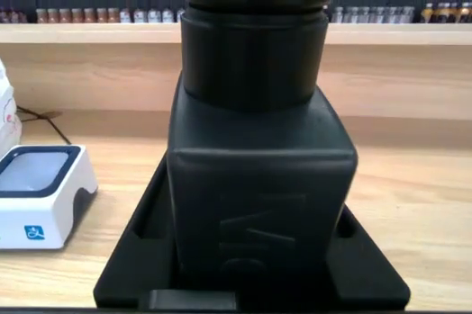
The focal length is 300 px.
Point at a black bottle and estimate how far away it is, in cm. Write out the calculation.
Location: (261, 153)
Edges: (167, 145), (353, 145)
Size in pixels = 353 - 167 = 186 px
Physical size ≈ 3.7 cm
Distance from the camera = focal length * physical size / size in pixels = 300 * 3.7 / 186 = 6.0 cm
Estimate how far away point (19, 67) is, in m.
0.629
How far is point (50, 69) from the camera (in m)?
0.623
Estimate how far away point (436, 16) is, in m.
1.550
